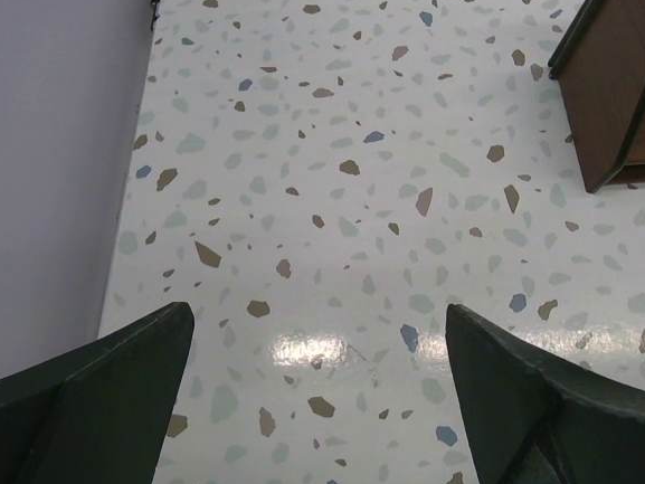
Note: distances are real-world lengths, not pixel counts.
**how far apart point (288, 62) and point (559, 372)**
About 0.427 m

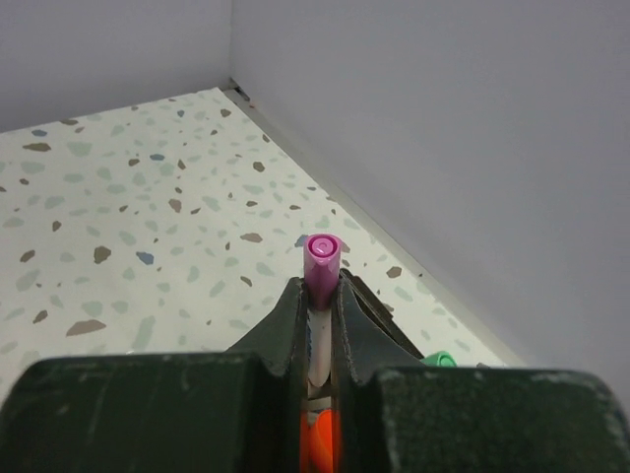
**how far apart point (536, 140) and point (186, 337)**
About 0.329 m

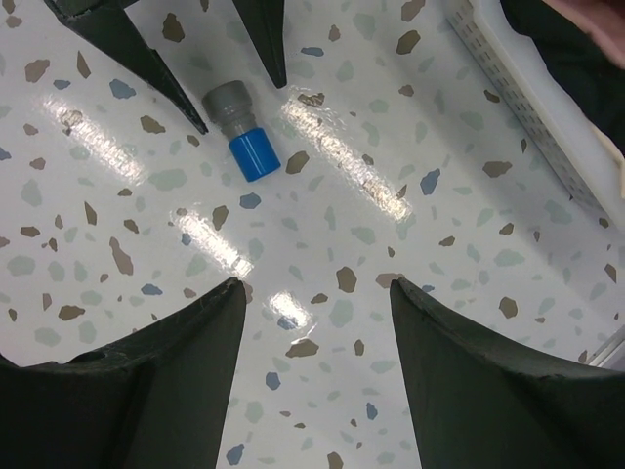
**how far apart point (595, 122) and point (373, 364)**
About 0.226 m

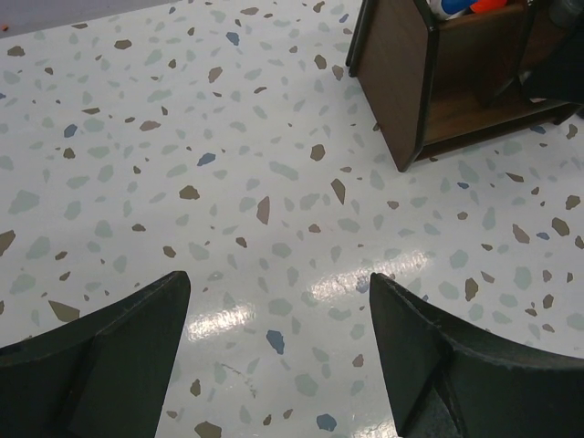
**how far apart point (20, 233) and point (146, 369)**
About 0.307 m

